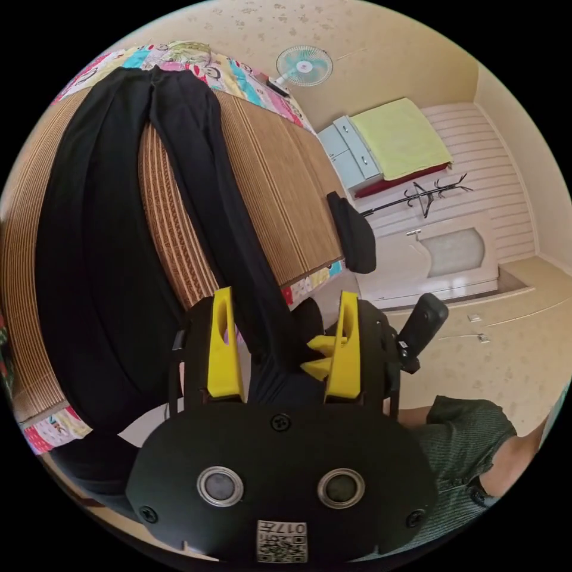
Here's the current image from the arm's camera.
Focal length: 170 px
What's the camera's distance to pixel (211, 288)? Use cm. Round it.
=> 30 centimetres
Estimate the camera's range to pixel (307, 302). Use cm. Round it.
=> 56 centimetres
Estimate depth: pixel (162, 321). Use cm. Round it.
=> 22 centimetres
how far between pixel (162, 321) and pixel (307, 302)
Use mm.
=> 433 millimetres
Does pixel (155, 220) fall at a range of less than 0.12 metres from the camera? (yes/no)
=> no
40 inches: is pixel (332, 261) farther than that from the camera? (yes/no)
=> no
